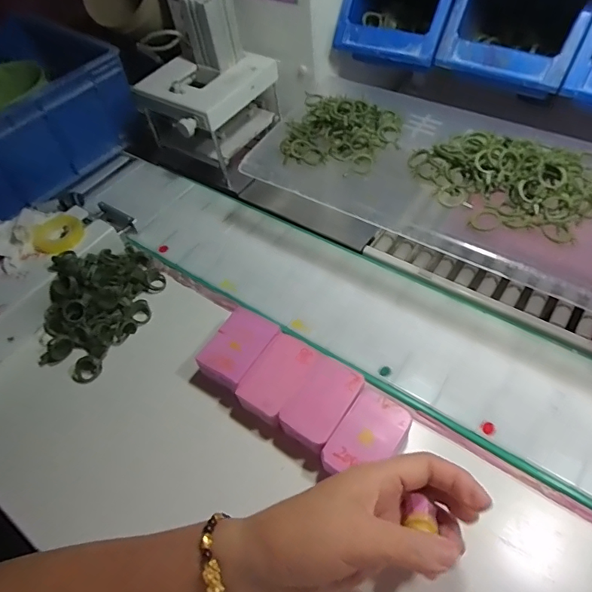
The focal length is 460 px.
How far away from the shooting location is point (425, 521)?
287mm

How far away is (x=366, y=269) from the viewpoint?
47.6 centimetres

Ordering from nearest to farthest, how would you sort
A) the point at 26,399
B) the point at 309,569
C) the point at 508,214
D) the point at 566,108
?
the point at 309,569 < the point at 508,214 < the point at 26,399 < the point at 566,108

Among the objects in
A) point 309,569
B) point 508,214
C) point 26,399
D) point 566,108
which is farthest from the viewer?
point 566,108

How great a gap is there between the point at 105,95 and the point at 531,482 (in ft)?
2.160

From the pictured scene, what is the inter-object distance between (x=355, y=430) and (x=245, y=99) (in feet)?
1.307

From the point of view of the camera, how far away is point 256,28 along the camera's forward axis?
0.567 meters

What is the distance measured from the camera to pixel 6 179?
567 mm

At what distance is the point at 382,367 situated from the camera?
409mm

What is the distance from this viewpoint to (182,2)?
0.514m

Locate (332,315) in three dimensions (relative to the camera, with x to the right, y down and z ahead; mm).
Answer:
(35, 19, 444)

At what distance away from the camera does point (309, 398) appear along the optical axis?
0.375m

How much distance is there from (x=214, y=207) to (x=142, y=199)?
95 mm

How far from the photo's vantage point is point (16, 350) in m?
0.461

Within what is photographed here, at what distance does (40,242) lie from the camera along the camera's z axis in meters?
0.484

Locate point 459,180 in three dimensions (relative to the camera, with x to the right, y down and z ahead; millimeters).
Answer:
(144, -101, 404)

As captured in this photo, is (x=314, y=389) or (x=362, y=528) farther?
(x=314, y=389)

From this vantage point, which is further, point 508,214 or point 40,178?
point 40,178

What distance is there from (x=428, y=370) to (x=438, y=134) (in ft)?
0.752

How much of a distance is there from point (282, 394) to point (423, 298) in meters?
0.171

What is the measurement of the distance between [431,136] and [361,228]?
5.21 inches

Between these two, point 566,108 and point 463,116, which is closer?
point 463,116

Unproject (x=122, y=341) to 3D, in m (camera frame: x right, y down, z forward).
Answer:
(-0.175, 0.046, 0.463)
